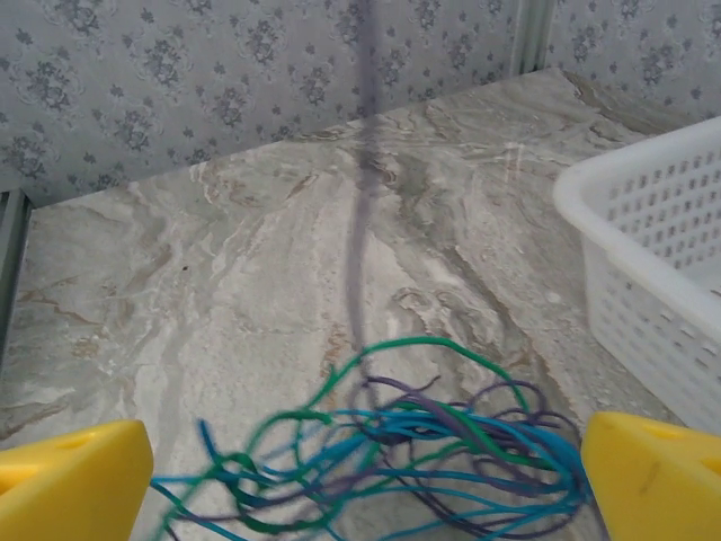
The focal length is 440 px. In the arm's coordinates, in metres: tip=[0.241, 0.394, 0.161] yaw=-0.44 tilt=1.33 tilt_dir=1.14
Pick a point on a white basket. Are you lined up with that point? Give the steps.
White basket: pixel (642, 202)
Spot straight below the gripper: below the image
Offset right in the image ≈ 0.160 m
Offset up in the image ≈ 0.168 m
Image right, in the arm's axes = (cos(yaw), sin(yaw)) = (cos(-0.44), sin(-0.44)) = (0.905, -0.426)
Image up, in the arm's axes = (-sin(yaw), cos(yaw)) = (0.426, 0.905)
Move = offset right · image right + offset up · image up = 0.160 · (0.905, -0.426) + 0.168 · (0.426, 0.905) = (0.216, 0.084) m
New position = tip + move = (0.241, 0.394) + (0.216, 0.084) = (0.457, 0.478) m
Length of the move = √(0.216² + 0.084²) = 0.232 m
Lined up (within 0.02 m)? 0.232 ≥ 0.02, so no
